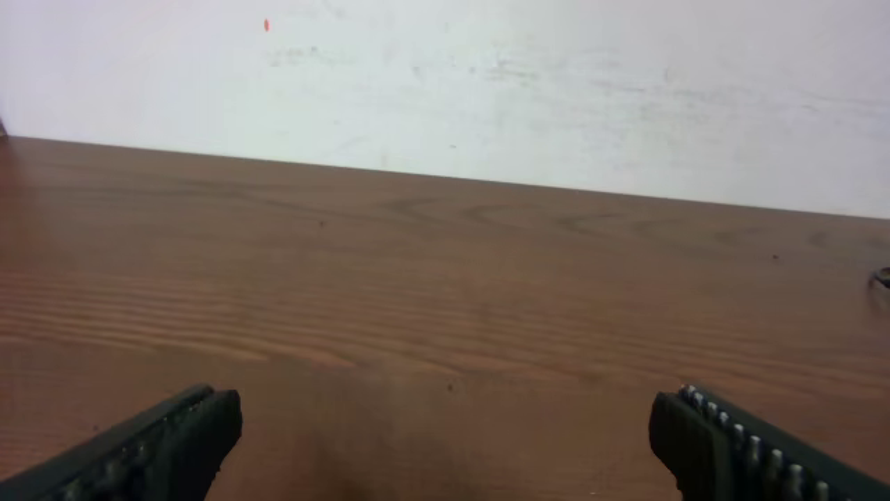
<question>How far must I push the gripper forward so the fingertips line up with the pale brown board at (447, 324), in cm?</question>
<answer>23.0 cm.</answer>
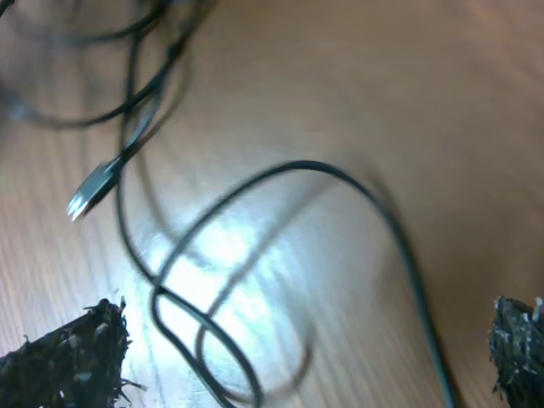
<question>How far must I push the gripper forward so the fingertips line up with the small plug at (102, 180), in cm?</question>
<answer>15.8 cm.</answer>
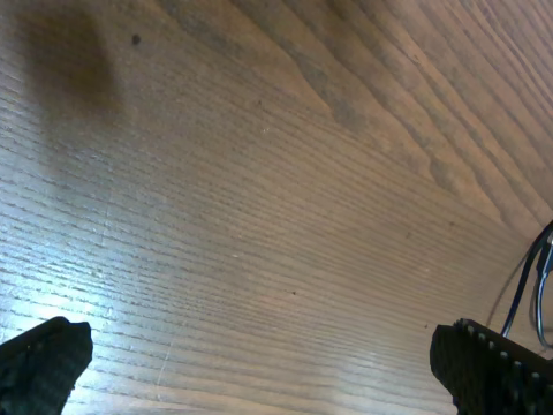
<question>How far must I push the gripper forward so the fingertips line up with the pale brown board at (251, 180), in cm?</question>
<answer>9.8 cm.</answer>
